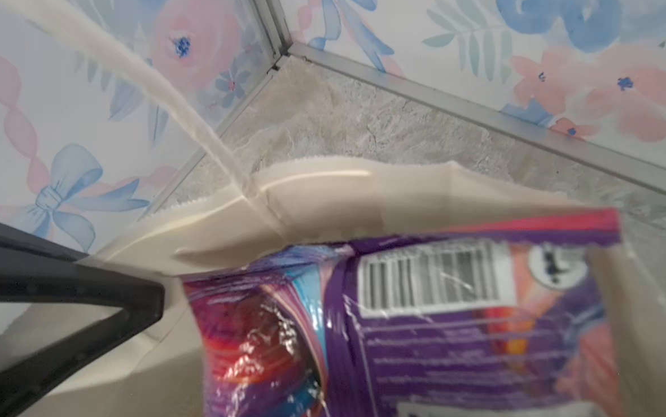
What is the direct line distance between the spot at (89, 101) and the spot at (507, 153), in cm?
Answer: 48.5 centimetres
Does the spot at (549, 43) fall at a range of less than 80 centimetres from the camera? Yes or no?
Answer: yes
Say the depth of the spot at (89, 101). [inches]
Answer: 17.5 inches
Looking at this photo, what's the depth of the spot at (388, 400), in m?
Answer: 0.098 metres
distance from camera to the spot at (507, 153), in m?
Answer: 0.425 metres
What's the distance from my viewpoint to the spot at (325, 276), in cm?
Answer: 11.1 centimetres
